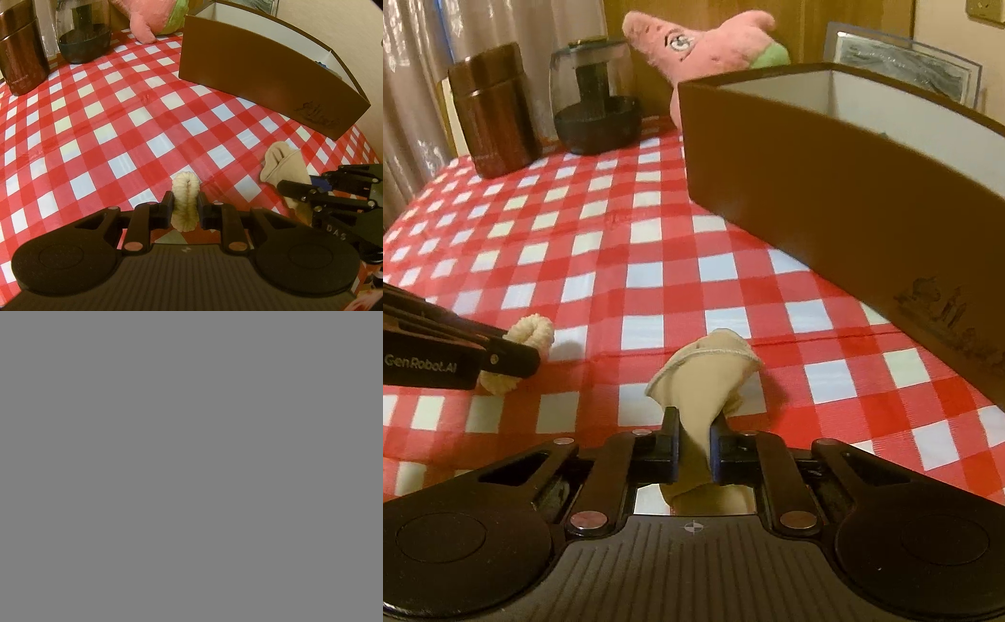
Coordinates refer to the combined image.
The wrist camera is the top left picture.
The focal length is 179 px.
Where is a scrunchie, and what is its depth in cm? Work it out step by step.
Location: (185, 200)
Edges: (184, 232), (187, 171)
Span in pixels = √((187 - 184)² + (232 - 171)²) = 61 px
Actual span ≈ 5.6 cm
Distance = focal length × actual span / span in pixels = 179 × 5.6 / 61 = 16.4 cm
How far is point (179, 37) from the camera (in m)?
0.37
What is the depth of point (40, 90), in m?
0.24
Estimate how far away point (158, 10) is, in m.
0.29
